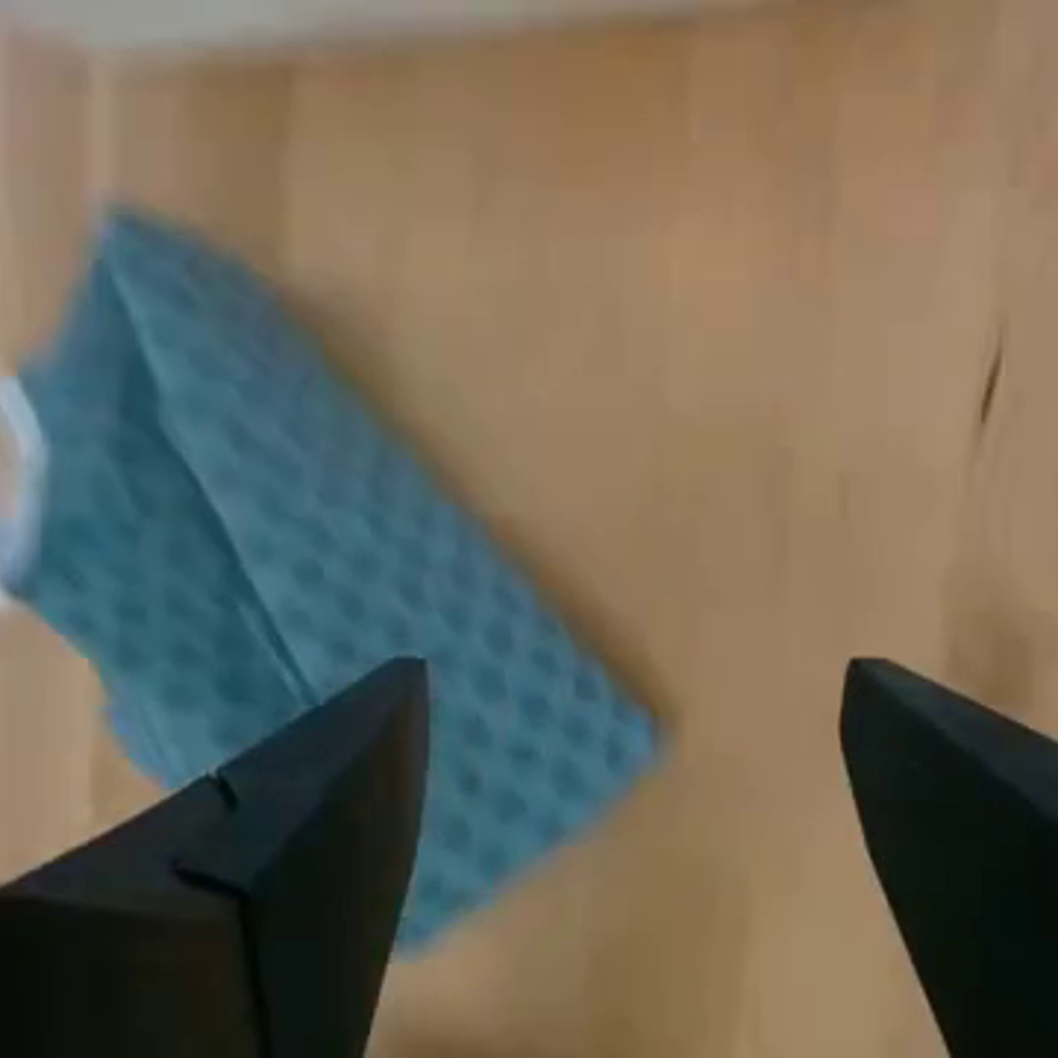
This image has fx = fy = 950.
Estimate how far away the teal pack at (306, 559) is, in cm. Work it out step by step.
Real size ≈ 14.7 cm
Edge pixels: (116, 733), (416, 460)
Size in pixels = √((416 − 116)² + (733 − 460)²) = 406 px
Depth = focal length × real size / size in pixels = 950 × 14.7 / 406 = 34.4 cm
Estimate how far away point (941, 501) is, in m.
0.29
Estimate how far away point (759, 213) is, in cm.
29.8
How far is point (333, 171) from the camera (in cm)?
34.0
